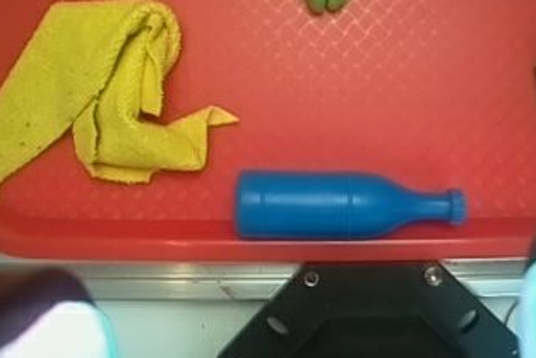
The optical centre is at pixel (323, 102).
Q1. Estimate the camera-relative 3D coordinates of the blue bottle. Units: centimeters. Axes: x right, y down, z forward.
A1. (0.7, 4.9, 27.1)

